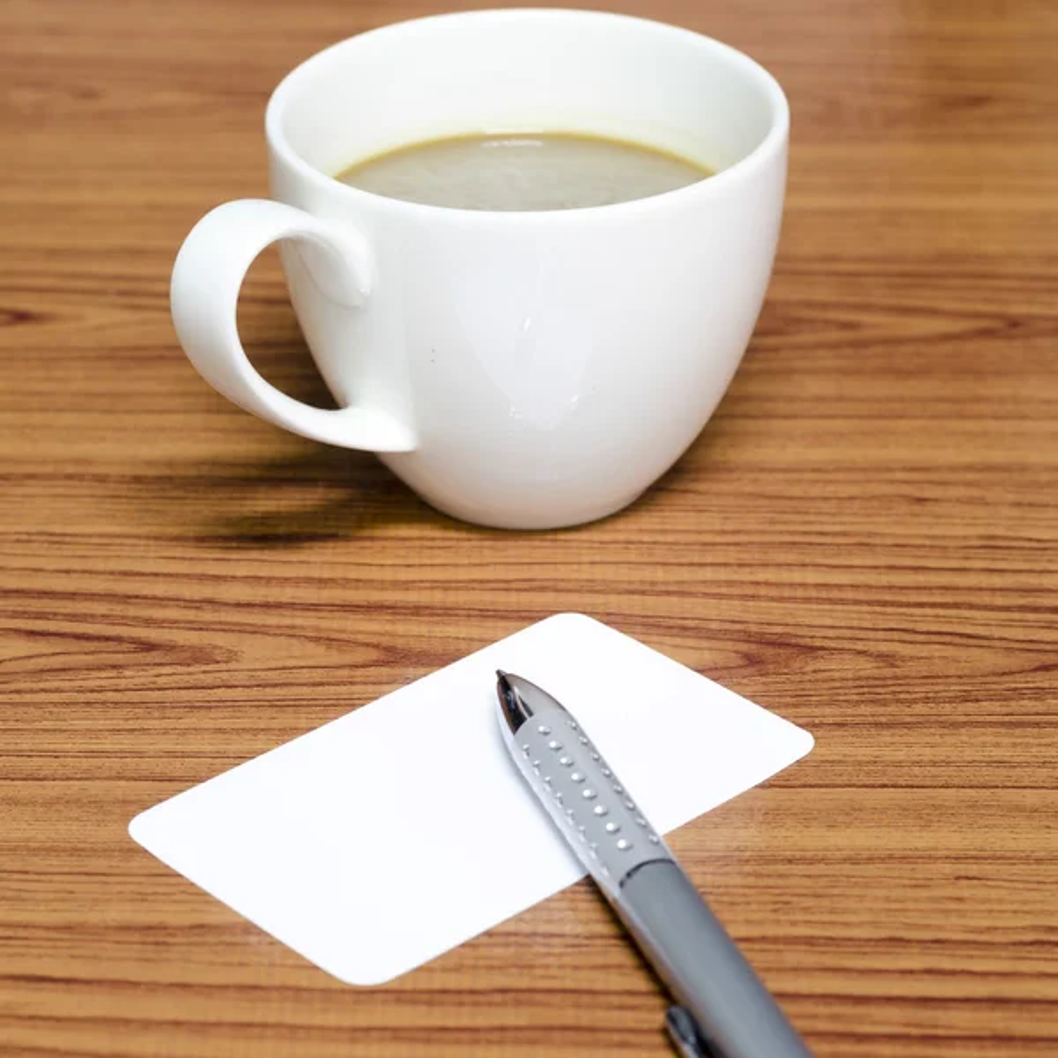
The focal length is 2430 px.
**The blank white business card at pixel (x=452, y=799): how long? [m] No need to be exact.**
I make the blank white business card at pixel (x=452, y=799) about 0.09 m.

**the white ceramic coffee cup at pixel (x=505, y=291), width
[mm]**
Around 100 mm across.

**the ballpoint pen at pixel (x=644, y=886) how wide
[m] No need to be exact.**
Maybe 0.01 m.

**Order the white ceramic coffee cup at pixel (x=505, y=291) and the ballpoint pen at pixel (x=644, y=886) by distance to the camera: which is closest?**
The ballpoint pen is closest.

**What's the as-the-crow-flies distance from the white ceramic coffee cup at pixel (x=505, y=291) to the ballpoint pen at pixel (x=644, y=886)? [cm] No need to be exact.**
It's about 10 cm.

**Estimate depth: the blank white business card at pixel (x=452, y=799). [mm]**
Maybe 357 mm.

